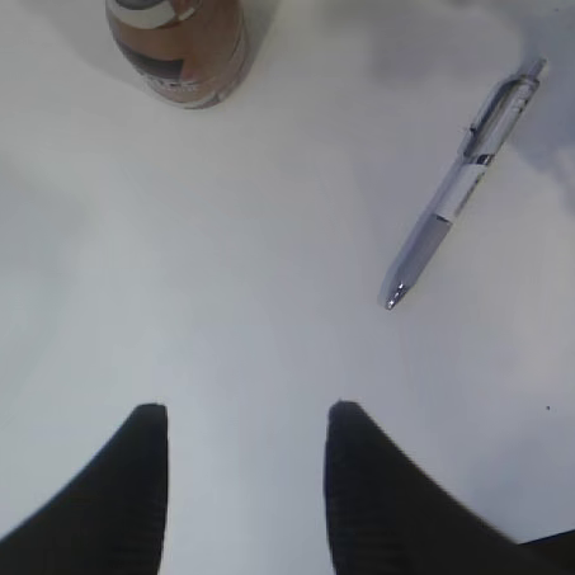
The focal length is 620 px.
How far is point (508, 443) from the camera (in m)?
0.345
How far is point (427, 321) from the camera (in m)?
0.343
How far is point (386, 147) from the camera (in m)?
0.337
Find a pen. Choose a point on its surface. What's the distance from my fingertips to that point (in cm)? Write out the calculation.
Where the fingertips would meet: pixel (245, 448), depth ≈ 12.0 cm
Pen: pixel (496, 119), depth ≈ 32.4 cm
Forward = object depth − fingertip depth = 32.4 − 12.0 = 20.4 cm
Right of the fingertips ≈ 13.3 cm
Down from the fingertips ≈ -11.6 cm
Distance = √(forward² + right² + down²) = √(20.4² + 13.3² + (-11.6)²) = 27.0 cm
